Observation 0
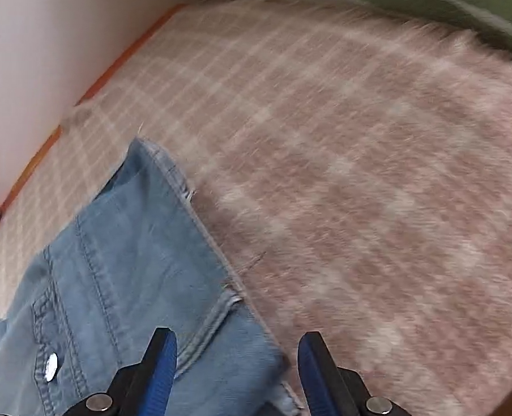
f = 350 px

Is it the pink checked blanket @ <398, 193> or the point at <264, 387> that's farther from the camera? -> the pink checked blanket @ <398, 193>
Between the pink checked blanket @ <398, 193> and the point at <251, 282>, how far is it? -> 3.1in
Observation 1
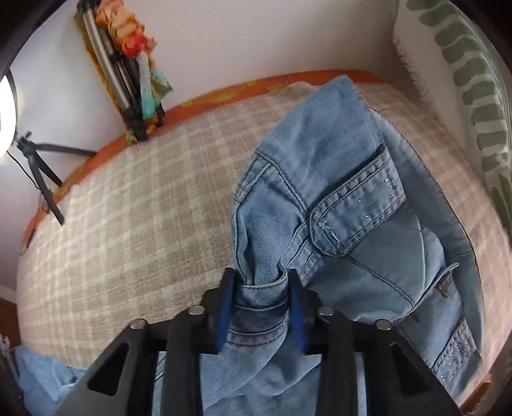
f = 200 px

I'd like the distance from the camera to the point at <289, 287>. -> 3.8in
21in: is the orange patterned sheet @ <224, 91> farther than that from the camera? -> no
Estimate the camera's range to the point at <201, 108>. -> 10.8in
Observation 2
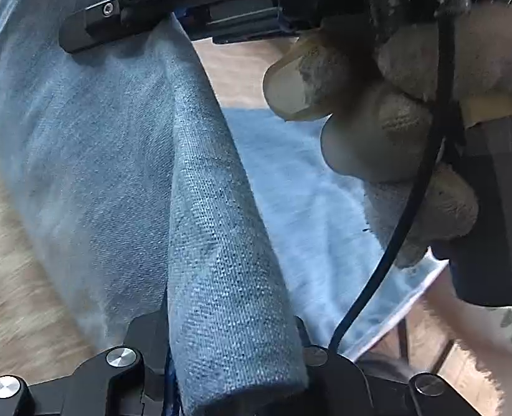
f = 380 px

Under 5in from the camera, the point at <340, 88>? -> yes
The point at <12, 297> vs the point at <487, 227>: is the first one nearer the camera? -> no
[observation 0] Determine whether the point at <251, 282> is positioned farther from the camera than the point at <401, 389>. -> yes
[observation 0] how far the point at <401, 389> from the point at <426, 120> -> 4.7in
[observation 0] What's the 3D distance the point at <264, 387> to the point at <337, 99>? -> 6.0in
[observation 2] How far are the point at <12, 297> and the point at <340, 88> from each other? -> 7.8in
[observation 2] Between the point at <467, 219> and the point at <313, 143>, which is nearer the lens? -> the point at <467, 219>
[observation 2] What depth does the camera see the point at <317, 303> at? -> 11.5in
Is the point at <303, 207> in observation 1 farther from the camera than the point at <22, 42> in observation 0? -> no
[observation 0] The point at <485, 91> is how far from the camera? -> 5.6in
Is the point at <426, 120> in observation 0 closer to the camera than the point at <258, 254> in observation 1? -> no
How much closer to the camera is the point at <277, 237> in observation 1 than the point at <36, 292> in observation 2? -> 2.9in
